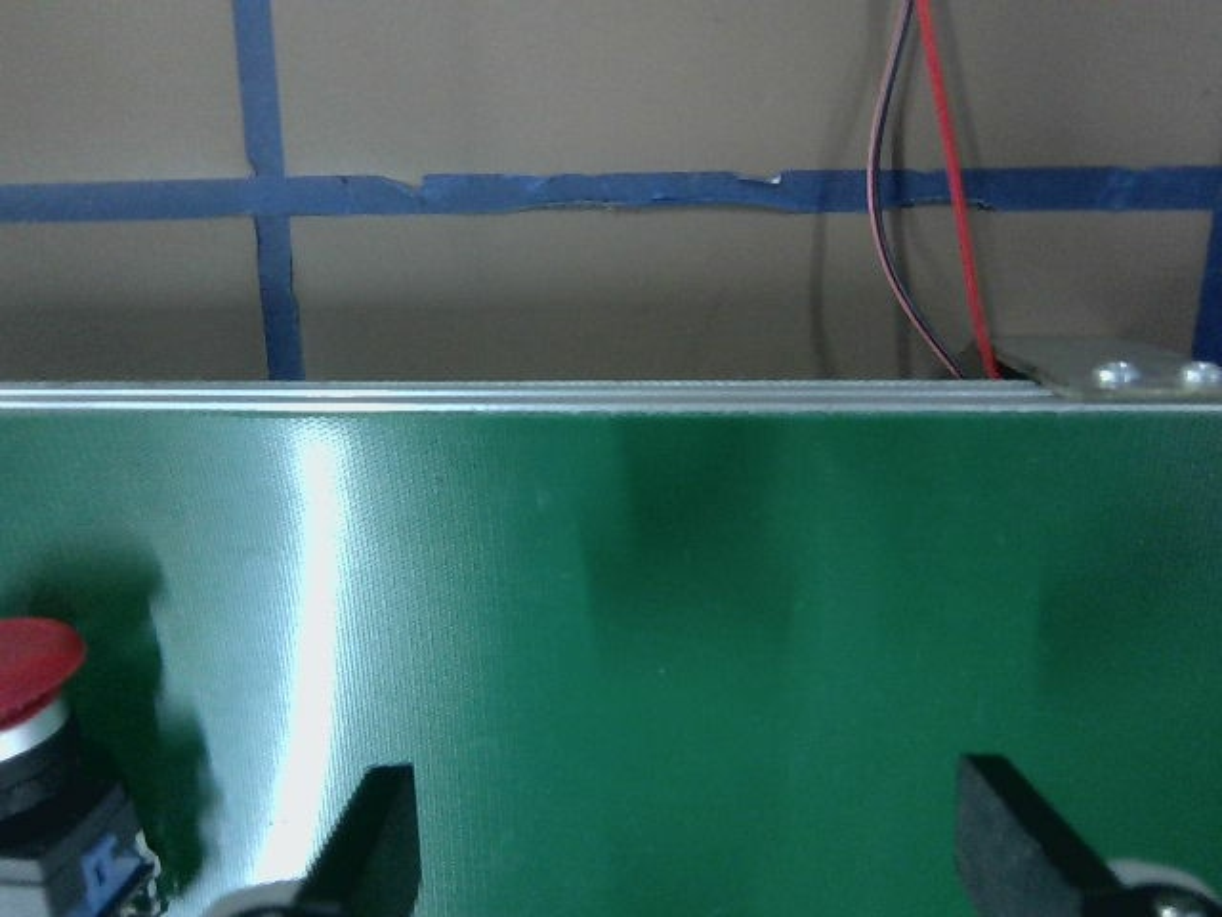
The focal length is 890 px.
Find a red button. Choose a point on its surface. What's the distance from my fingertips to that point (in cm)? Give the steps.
Where the fingertips would meet: pixel (680, 778), depth ≈ 16.0 cm
Red button: pixel (41, 648), depth ≈ 17.9 cm
Forward = object depth - fingertip depth = 17.9 - 16.0 = 1.9 cm
Right of the fingertips ≈ -12.8 cm
Down from the fingertips ≈ -1.9 cm
Straight-line distance = √(forward² + right² + down²) = √(1.9² + (-12.8)² + (-1.9)²) = 13.1 cm
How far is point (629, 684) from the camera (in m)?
0.180
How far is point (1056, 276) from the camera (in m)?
0.214
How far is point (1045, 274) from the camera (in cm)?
21.4
